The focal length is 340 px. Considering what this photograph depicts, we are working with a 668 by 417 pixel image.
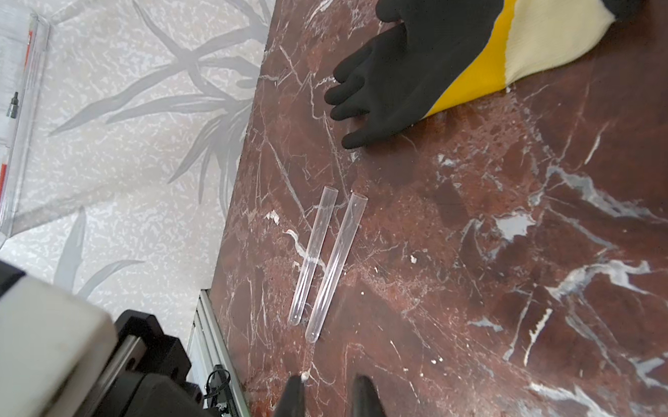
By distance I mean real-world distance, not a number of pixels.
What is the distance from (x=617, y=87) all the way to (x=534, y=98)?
39 mm

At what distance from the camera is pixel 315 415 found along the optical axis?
336 mm

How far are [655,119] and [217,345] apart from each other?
61.4cm

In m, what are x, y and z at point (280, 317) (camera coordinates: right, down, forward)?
(-0.066, 0.124, 0.420)

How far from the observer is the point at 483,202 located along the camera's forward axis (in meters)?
0.216

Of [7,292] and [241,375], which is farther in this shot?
[241,375]

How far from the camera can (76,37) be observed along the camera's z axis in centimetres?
53.4

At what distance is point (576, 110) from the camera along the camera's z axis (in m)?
0.179

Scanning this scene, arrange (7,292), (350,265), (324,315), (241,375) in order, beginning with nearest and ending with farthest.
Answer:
1. (7,292)
2. (350,265)
3. (324,315)
4. (241,375)

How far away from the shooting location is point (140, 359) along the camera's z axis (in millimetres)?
152

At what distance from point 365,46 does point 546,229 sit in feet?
0.681

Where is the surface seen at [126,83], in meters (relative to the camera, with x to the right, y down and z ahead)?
(-0.366, -0.206, 0.583)

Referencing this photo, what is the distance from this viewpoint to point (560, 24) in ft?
0.602

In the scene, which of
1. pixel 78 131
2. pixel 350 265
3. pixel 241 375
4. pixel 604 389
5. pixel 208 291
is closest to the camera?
pixel 604 389

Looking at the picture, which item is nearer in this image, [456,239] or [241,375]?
[456,239]

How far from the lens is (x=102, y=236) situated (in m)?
0.631

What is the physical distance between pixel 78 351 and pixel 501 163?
21.5 cm

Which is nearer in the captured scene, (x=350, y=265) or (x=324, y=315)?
(x=350, y=265)

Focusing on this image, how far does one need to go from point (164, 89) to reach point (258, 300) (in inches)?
15.98

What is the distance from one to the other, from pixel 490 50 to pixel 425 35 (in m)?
0.064

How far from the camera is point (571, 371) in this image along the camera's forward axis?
0.168m

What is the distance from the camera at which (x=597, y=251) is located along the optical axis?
0.165 meters

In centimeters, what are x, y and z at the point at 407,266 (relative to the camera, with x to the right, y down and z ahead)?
(5.5, 4.1, 26.1)
